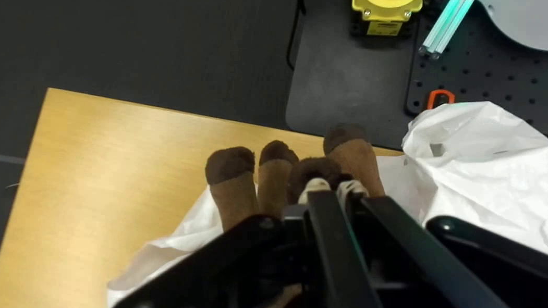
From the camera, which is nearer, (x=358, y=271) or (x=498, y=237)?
(x=358, y=271)

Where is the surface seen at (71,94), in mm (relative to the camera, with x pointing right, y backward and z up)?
(-250, -463, 74)

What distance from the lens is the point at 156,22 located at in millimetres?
1271

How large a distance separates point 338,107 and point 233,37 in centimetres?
80.5

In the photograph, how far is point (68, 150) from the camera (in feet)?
1.49

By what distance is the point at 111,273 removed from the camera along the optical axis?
424 mm

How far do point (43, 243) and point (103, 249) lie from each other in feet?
0.26

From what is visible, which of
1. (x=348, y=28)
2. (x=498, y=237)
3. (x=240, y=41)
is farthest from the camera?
(x=240, y=41)

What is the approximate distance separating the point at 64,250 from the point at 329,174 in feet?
1.29

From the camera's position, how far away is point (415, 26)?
20.30 inches

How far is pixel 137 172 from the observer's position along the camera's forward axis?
17.19 inches

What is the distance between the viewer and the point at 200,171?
16.80 inches

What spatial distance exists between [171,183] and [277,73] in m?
0.83

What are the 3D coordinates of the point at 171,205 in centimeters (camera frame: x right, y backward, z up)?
(-11.5, -42.6, -5.8)

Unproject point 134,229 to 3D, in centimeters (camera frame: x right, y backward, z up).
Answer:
(-15.8, -42.8, -8.5)

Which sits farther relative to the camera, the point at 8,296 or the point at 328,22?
the point at 328,22

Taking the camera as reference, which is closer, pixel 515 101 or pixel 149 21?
pixel 515 101

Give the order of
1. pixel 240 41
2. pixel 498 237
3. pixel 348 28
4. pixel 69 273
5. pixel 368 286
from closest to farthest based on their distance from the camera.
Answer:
pixel 368 286 < pixel 498 237 < pixel 69 273 < pixel 348 28 < pixel 240 41

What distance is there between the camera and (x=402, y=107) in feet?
1.68

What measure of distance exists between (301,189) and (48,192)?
0.40 meters

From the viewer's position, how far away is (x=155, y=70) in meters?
1.25

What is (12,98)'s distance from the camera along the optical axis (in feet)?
4.23

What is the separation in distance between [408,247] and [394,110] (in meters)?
0.44
